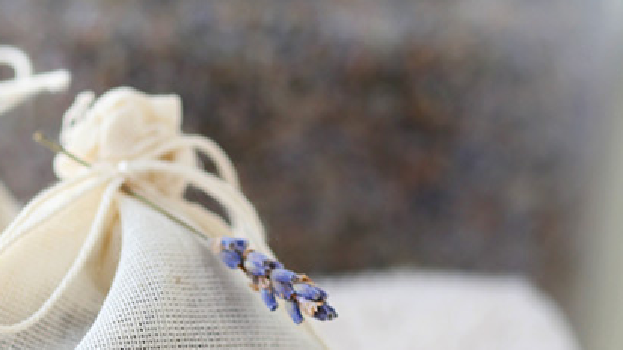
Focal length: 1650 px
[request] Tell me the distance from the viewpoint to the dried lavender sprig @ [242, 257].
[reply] It's 11.0 in away.
